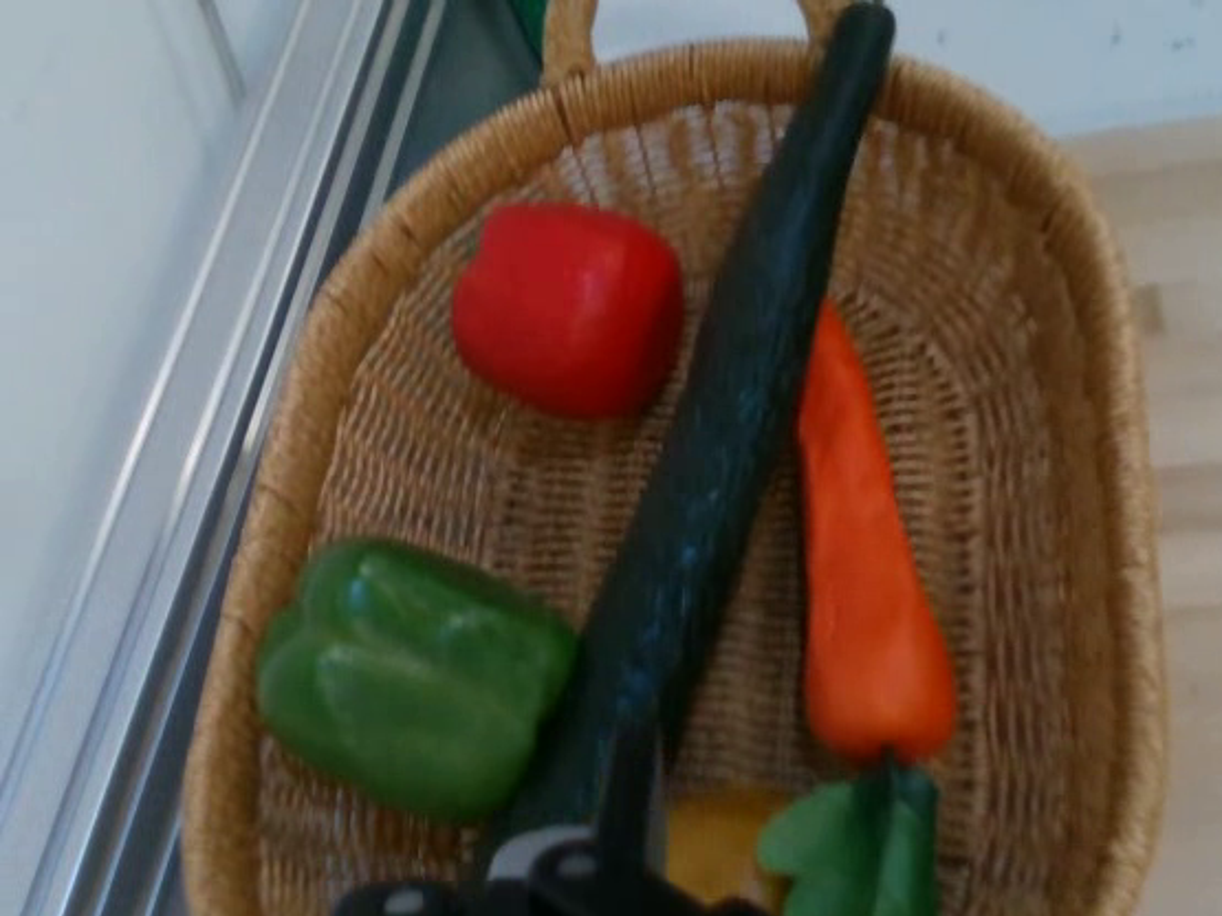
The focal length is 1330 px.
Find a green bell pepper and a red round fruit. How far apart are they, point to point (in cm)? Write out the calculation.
Green bell pepper: at (410, 674), depth ≈ 36.3 cm
Red round fruit: at (569, 307), depth ≈ 41.7 cm
Difference across the image ≈ 11.6 cm
Depth difference = 41.7 − 36.3 = 5.4 cm
Distance = √(difference across the image² + depth difference²) = √(11.6² + 5.4²) = 12.8 cm
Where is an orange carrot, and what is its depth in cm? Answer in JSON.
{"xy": [866, 584], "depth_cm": 38.3}
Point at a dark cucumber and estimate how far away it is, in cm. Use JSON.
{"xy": [714, 452], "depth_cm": 39.5}
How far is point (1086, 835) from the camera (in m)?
0.34
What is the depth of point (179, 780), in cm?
48.2
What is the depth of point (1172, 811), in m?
0.38
